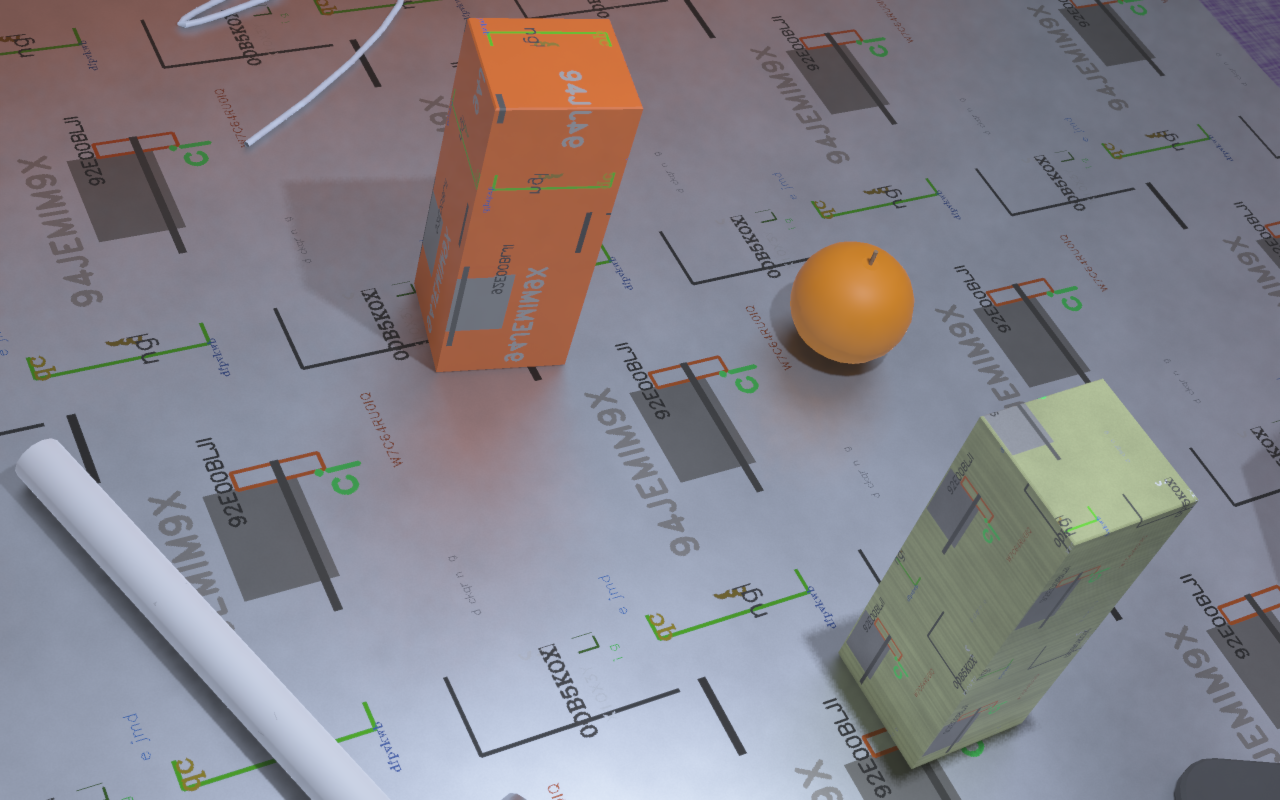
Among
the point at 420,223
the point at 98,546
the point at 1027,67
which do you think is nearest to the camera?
the point at 98,546

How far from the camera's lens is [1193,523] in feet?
3.40

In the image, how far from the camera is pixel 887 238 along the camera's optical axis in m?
1.13

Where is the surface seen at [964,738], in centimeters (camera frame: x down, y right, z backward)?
(16.8, 16.1, -88.9)

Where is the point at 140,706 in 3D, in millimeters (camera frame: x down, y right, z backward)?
(139, -227, -814)

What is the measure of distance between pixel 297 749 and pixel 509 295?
270mm

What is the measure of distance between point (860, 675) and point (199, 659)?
1.071 feet

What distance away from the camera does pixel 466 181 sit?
89.0 centimetres

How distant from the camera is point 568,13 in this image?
120.0 cm

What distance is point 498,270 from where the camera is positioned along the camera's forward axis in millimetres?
923

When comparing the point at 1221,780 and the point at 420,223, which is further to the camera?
the point at 420,223

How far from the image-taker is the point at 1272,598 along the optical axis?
1.01 m

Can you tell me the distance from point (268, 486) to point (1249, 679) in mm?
535

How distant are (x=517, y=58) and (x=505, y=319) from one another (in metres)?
0.16

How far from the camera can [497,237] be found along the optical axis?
0.90m

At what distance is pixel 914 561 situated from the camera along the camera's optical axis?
2.761 ft

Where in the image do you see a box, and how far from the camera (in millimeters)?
(1012,568), 778 millimeters

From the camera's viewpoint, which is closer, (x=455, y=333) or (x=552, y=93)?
(x=552, y=93)
